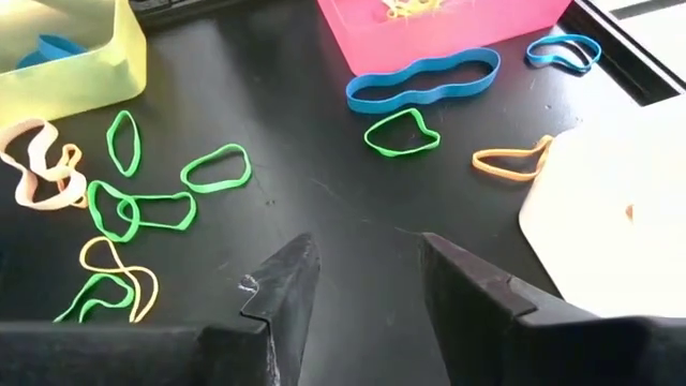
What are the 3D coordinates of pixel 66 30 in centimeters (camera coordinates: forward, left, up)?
(40.2, 31.9, 18.6)

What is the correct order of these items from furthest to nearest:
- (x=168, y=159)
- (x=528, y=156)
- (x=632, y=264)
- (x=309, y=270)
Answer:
(x=168, y=159)
(x=528, y=156)
(x=632, y=264)
(x=309, y=270)

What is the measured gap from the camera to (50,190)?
32.6cm

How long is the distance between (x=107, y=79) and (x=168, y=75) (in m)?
0.06

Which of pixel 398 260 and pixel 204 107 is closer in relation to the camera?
pixel 398 260

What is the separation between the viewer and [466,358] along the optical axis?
0.07 m

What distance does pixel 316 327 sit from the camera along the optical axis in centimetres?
24.6

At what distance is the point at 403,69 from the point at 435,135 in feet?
0.27

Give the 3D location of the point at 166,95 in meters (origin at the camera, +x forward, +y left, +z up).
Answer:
(0.378, 0.190, 0.103)

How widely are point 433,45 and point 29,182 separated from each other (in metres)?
0.41

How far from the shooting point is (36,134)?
1.191ft

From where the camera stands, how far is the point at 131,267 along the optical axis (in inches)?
10.99

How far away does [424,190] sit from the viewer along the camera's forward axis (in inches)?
11.55

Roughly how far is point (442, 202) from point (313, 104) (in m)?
0.16

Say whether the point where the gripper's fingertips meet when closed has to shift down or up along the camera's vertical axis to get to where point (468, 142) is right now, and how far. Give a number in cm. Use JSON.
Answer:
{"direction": "up", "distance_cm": 6.2}

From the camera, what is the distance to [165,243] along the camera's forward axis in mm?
289

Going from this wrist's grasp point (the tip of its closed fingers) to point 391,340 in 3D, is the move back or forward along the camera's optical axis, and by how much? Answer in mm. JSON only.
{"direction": "forward", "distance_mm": 129}

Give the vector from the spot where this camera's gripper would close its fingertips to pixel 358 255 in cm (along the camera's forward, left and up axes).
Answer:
(16.1, -0.3, -3.2)

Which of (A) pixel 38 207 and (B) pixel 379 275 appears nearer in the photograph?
(B) pixel 379 275

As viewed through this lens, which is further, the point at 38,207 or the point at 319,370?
the point at 38,207

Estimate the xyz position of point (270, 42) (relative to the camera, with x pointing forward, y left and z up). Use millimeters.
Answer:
(407, 82, 173)

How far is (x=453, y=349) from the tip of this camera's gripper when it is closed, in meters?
0.04

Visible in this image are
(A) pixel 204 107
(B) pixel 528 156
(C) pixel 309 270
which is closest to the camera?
(C) pixel 309 270

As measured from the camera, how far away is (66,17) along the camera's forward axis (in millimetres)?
394

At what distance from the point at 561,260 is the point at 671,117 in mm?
114

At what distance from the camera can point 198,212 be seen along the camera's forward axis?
301 mm

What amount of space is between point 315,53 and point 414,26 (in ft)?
0.40
